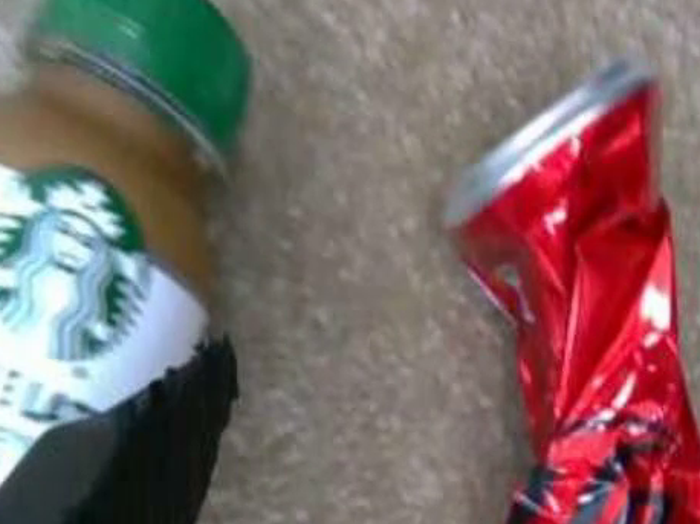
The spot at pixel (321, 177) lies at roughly 9.2 inches from the camera.
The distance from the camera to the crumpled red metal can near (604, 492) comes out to 7.4 inches.
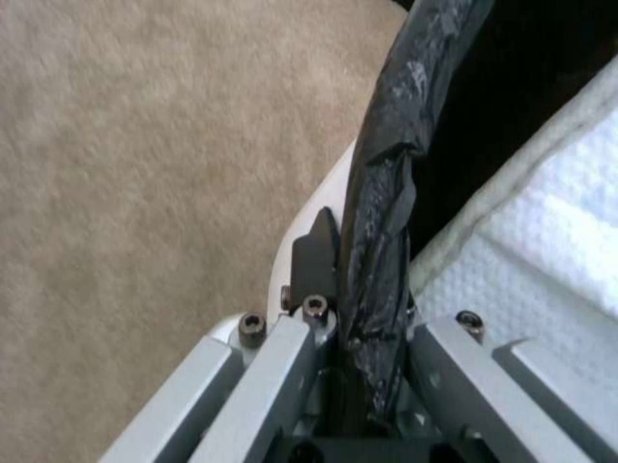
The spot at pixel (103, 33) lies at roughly 17.7 inches from the camera.
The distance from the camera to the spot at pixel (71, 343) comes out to 12.6 inches.
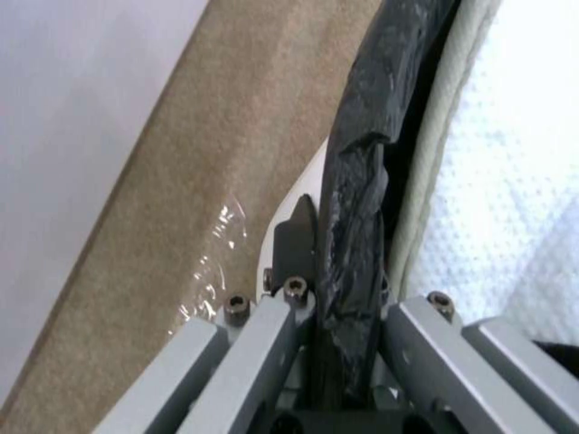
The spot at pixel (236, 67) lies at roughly 19.8 inches from the camera.
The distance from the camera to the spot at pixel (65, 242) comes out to 14.0 inches.
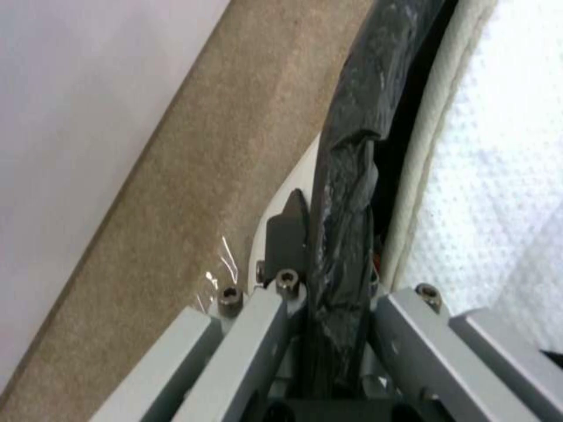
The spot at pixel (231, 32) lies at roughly 21.3 inches from the camera.
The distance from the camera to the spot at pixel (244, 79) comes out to 19.8 inches.
